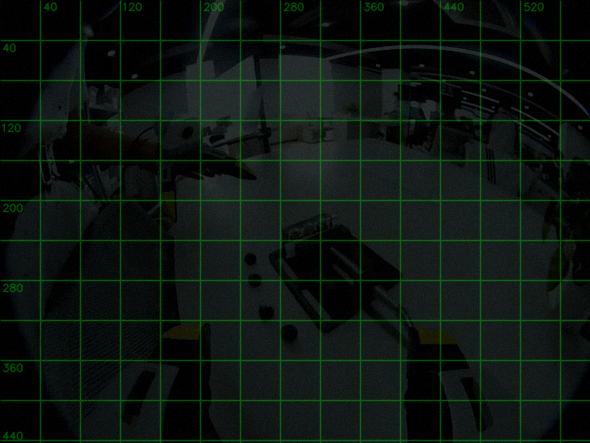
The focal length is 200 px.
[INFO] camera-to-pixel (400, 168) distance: 632 mm.
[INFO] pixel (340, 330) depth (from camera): 197 mm.
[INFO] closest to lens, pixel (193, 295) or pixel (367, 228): Pixel (193, 295).
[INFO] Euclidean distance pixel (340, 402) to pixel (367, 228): 286 mm.
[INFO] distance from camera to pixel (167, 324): 208 mm.
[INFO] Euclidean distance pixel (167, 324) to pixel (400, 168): 788 mm.
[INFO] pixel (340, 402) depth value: 133 mm.
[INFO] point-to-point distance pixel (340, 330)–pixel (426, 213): 336 mm.
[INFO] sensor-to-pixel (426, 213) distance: 379 mm.
